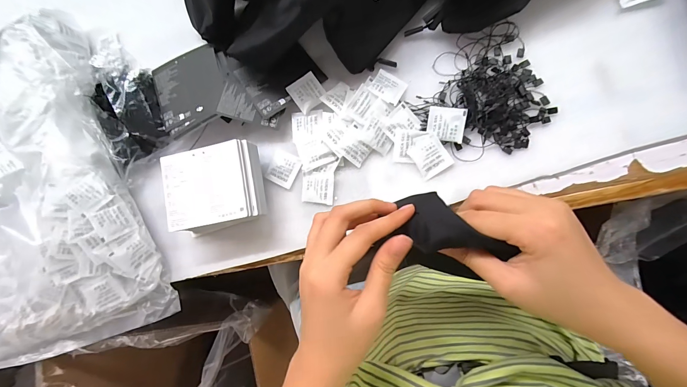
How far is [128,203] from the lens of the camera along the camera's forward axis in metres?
0.409

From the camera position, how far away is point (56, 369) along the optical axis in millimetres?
661

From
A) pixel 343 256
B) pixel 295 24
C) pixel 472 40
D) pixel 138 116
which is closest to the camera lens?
pixel 343 256

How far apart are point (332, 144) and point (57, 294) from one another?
39.0cm

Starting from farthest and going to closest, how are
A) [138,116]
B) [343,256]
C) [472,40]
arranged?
[138,116] → [472,40] → [343,256]

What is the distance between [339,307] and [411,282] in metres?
0.194

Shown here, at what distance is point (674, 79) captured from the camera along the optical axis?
0.319 meters

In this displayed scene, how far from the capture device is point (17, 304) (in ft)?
1.205

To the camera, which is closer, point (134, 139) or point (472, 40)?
point (472, 40)

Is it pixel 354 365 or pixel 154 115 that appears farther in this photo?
pixel 154 115

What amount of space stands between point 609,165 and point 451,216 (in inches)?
9.77

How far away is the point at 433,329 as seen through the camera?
0.297 metres

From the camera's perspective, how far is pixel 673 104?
317 mm

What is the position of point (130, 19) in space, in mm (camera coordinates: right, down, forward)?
(-591, -484, 833)

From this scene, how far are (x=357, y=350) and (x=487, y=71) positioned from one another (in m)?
0.335

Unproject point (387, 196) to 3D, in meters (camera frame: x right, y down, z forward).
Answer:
(0.055, 0.004, 0.373)

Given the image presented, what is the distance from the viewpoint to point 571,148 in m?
0.328

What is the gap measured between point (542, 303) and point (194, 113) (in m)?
0.422

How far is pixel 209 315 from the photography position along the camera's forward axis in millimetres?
575

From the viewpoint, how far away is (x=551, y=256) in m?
0.181

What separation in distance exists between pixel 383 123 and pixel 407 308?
214mm

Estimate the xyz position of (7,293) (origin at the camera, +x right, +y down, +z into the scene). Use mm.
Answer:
(-409, 122, 367)
